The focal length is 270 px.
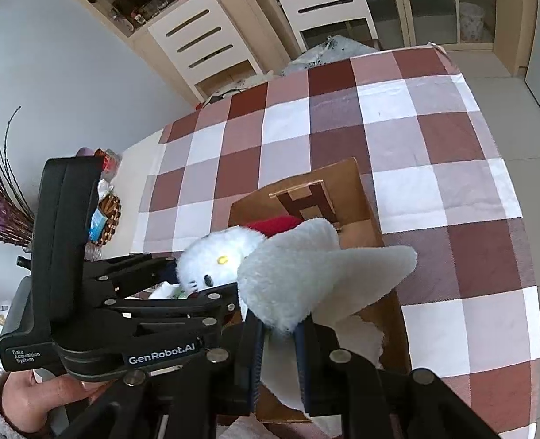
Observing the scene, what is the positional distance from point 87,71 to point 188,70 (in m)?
0.508

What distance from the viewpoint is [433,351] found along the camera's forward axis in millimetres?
262

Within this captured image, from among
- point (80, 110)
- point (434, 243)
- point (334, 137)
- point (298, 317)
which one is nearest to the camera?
point (298, 317)

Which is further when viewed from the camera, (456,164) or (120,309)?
(456,164)

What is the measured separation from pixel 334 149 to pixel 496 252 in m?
0.305

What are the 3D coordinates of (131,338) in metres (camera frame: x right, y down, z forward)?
(-0.070, 0.059, 0.113)

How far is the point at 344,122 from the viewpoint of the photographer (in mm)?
445

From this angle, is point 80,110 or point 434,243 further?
point 80,110

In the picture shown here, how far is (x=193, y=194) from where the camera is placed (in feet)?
1.895

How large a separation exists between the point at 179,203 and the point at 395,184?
0.447 m

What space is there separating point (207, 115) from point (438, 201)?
0.581 m

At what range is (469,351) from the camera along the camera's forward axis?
0.764 ft

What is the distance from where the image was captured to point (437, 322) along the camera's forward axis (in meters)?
0.272

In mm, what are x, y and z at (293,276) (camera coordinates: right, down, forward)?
(10, 24, 113)

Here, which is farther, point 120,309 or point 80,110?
point 80,110

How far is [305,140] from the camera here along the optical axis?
48.7 centimetres

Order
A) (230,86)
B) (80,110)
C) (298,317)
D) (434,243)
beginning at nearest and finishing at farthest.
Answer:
1. (298,317)
2. (434,243)
3. (80,110)
4. (230,86)

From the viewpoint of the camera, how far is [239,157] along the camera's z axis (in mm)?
560

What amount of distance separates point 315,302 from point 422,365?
27.0 centimetres

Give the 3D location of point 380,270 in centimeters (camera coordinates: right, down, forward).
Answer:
(5.8, 2.7, 13.4)

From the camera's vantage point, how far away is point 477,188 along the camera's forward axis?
28.1cm

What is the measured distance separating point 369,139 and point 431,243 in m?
0.194

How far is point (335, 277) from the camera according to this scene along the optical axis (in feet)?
0.404
